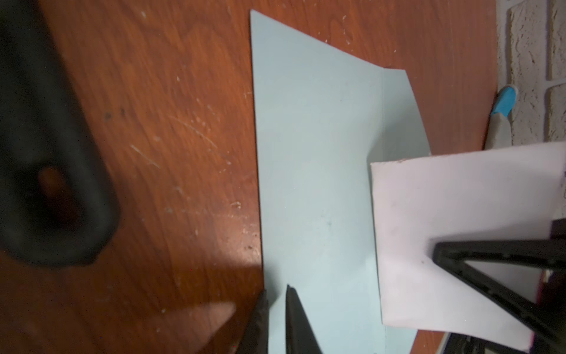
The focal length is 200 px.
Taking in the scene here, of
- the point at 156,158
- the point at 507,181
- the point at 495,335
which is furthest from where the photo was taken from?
the point at 495,335

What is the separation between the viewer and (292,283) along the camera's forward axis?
0.363 ft

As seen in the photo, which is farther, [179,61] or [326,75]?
[326,75]

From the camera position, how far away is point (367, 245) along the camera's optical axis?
0.15 m

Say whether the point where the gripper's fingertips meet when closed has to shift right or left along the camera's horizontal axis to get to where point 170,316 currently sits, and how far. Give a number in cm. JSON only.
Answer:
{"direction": "left", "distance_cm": 4.2}

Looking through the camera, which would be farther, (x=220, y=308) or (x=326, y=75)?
(x=326, y=75)

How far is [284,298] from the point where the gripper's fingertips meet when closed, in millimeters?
16

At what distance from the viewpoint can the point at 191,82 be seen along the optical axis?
0.08m

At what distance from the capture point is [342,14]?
13.0 cm

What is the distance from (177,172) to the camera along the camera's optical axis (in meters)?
0.08

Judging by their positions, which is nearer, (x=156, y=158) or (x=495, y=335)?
(x=156, y=158)

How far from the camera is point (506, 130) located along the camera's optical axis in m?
0.34

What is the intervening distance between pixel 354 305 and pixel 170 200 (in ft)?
0.45

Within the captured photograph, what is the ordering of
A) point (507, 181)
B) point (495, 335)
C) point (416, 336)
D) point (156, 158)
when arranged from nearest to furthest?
point (156, 158), point (507, 181), point (495, 335), point (416, 336)

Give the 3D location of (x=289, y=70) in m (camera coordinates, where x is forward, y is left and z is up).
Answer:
(0.107, -0.006, 0.057)

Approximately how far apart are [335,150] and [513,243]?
110mm

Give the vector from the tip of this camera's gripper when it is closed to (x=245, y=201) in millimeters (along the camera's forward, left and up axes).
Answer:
(1, 15, 43)

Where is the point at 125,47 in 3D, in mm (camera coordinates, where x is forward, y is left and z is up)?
(69, 53, 45)

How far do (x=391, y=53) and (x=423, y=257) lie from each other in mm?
151

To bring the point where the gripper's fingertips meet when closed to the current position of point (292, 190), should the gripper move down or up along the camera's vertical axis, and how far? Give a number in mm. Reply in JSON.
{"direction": "up", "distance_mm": 48}

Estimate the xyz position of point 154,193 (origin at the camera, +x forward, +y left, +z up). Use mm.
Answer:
(74, 46, -3)

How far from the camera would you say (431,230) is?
13.3 centimetres

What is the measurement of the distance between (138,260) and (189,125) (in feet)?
0.17

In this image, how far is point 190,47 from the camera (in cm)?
8.0

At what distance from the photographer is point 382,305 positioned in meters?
0.16

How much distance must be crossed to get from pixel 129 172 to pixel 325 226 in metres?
0.10

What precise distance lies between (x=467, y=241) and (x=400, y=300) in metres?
0.06
